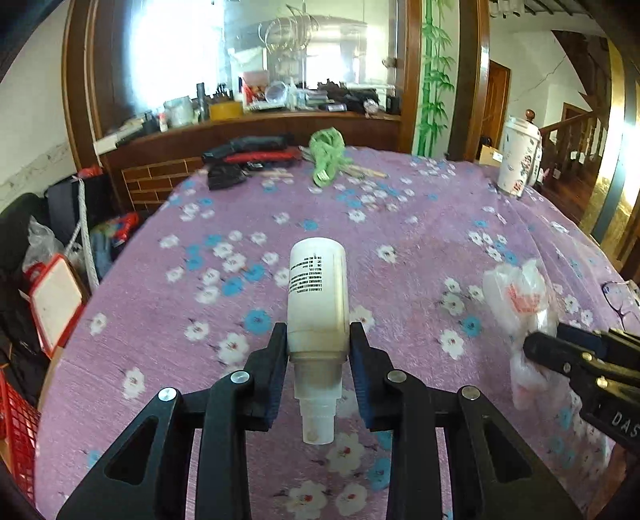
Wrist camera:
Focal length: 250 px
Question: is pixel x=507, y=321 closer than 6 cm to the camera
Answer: Nope.

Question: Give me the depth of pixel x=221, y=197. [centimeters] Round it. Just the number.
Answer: 36

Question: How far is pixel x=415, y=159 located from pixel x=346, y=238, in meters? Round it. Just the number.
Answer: 0.42

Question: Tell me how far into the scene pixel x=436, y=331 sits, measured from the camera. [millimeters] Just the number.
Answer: 180

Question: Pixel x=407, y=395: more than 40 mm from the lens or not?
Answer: Yep.

